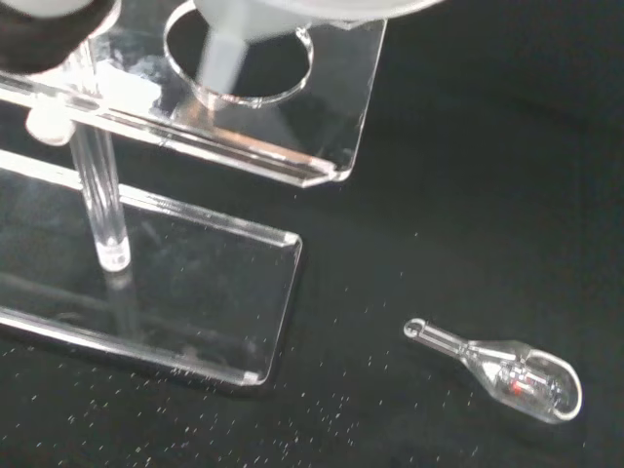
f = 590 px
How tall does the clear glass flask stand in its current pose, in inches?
1.0
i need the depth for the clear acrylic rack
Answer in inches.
13.3
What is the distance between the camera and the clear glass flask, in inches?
13.6
